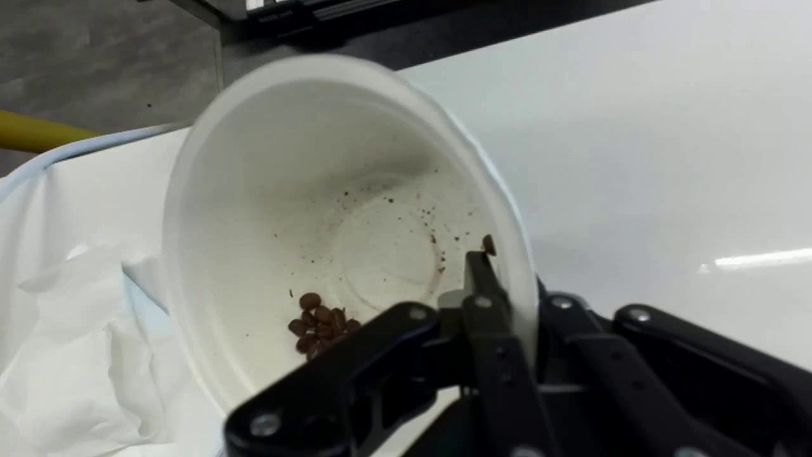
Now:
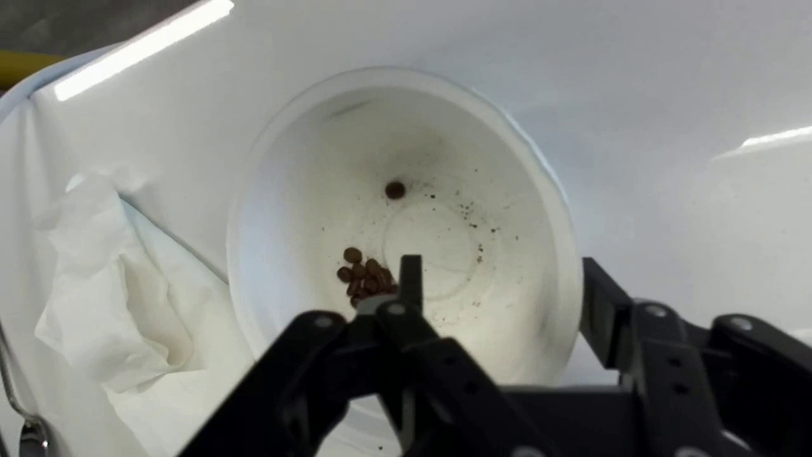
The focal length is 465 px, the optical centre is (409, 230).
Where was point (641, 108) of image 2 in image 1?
[579, 246]
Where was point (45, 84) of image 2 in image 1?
[67, 158]
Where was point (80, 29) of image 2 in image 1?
[57, 92]
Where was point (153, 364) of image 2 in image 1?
[122, 434]
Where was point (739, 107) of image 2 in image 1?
[648, 254]
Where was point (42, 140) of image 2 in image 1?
[48, 208]
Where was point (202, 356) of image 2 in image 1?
[173, 429]
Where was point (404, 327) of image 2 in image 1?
on the gripper
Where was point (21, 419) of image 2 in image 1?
out of view
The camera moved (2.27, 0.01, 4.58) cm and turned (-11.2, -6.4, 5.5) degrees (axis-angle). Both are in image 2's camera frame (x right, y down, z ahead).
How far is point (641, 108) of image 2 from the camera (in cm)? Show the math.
Match in image 1: (579, 246)
Lens distortion: small
With the camera's turn undone = (579, 246) rotated by (11.2, 6.4, -5.5) degrees = (640, 133)
Parallax in y = 133 - 108 = 25 px
Pixels from centre = 133 - 230 = -97 px
Depth = (focal length · move down - pixels from centre · move ahead) / parallax = (465 · 0.01 - (-97) · 4.58) / 25 = (4.65 - (-444.26)) / 25 = 448.91 / 25 = 18.0 cm
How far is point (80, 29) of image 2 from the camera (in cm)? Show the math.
Match in image 1: (57, 92)
Lens distortion: small
With the camera's turn undone = (57, 92) rotated by (11.2, 6.4, -5.5) degrees = (96, 34)
Parallax in x = 96 - 80 = 16 px
Pixels from centre = 96 - 409 = -313 px
Depth = (focal length · move right - pixels from centre · move ahead) / parallax = (465 · 2.27 - (-313) · 4.58) / 16 = (1055.55 - (-1433.54)) / 16 = 2489.09 / 16 = 155.6 cm
